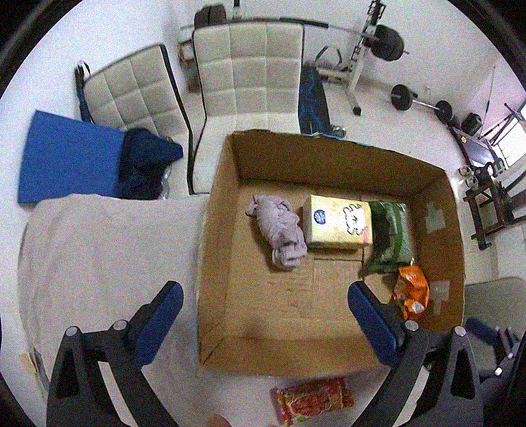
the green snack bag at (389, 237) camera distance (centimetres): 24.7
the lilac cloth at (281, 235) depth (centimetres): 23.6
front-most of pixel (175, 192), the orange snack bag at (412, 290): orange snack bag at (412, 290)
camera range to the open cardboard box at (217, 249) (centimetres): 21.4
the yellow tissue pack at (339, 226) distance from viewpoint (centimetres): 24.6
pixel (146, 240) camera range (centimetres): 29.2
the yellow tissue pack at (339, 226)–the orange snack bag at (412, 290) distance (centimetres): 15.6
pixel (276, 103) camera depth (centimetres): 73.2
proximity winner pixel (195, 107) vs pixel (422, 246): pixel (422, 246)
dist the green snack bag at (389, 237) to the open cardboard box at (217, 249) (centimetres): 23.2
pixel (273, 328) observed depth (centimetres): 24.9
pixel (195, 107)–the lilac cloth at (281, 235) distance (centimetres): 155.2
